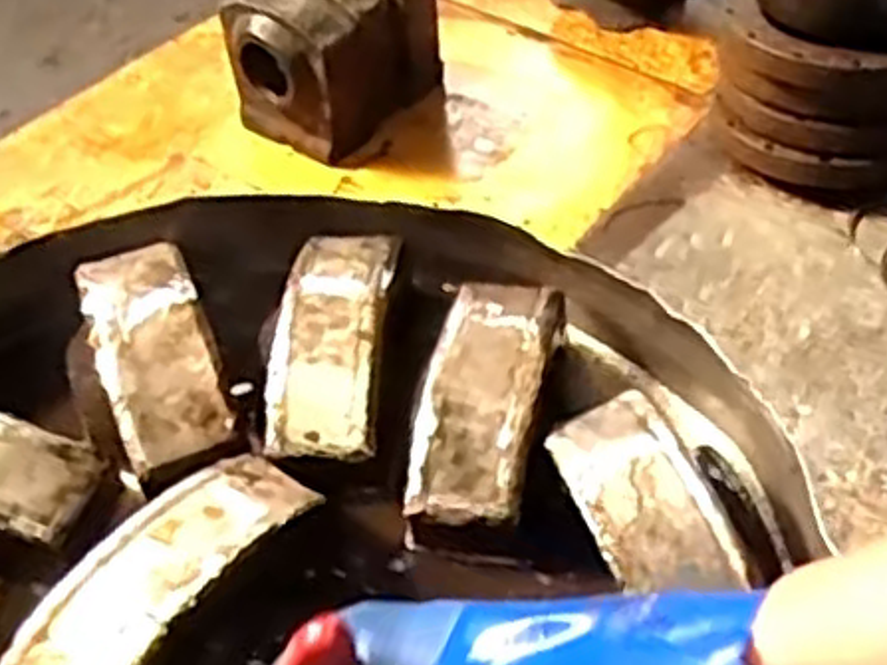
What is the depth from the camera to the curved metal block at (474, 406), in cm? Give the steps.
Edges: (508, 285), (451, 529)
Physical span parallel to the image plane ≈ 13.4 cm
Apparent span = √((508 - 451)² + (529 - 285)²) = 251 px
Focal length ≈ 1160 px
Distance from the camera = focal length · physical span / apparent span = 1160 · 13.4 / 251 = 61.9 cm
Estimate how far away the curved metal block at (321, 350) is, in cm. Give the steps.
Edges: (336, 236), (309, 460)
Physical span parallel to the image plane ≈ 12.6 cm
Apparent span = √((336 - 309)² + (460 - 236)²) = 226 px
Distance from the camera = focal length · physical span / apparent span = 1160 · 12.6 / 226 = 64.7 cm
